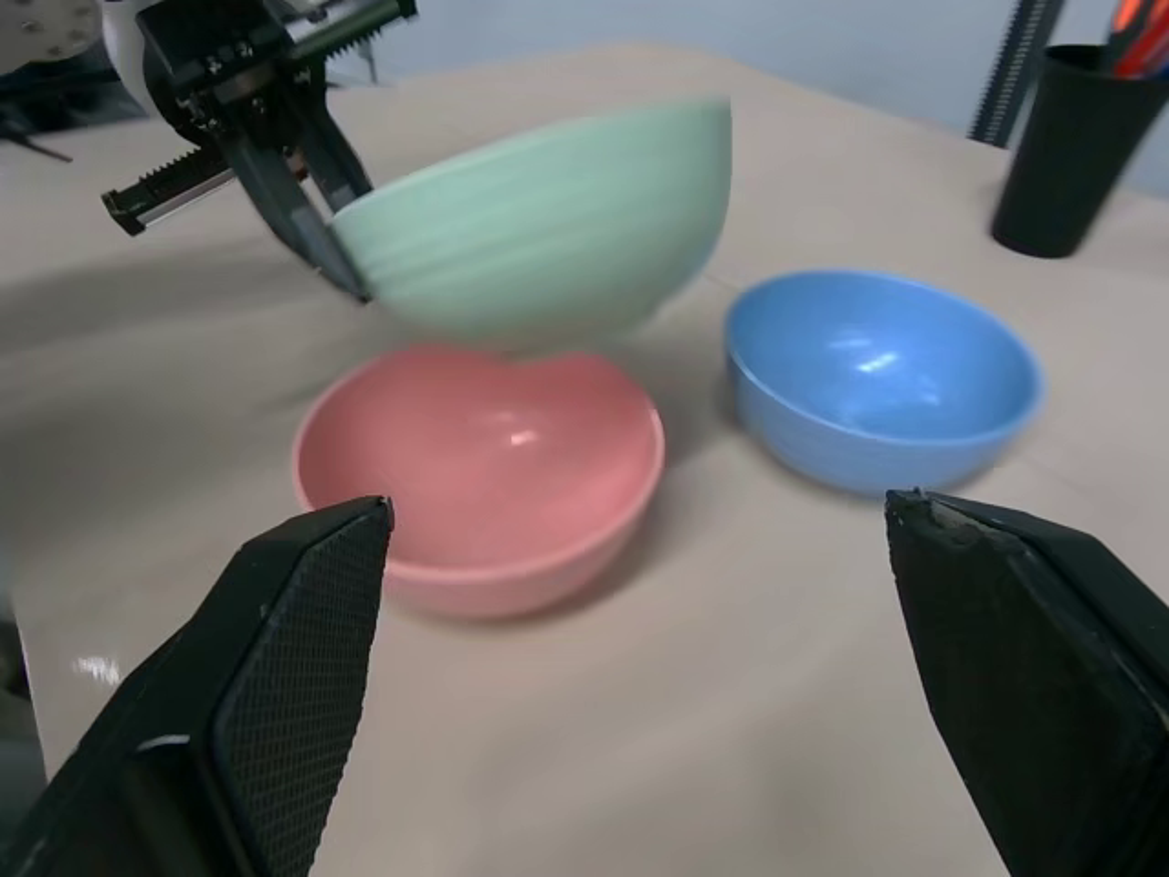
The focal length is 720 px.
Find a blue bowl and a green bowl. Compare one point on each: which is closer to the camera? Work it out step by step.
Blue bowl: at (883, 384), depth ≈ 35.2 cm
Green bowl: at (545, 238), depth ≈ 18.9 cm
Comparison: 18.9 < 35.2
Answer: green bowl
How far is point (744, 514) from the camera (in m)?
0.303
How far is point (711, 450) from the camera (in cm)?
33.4
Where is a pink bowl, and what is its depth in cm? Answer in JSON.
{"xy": [517, 470], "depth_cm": 30.9}
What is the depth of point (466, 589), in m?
0.218
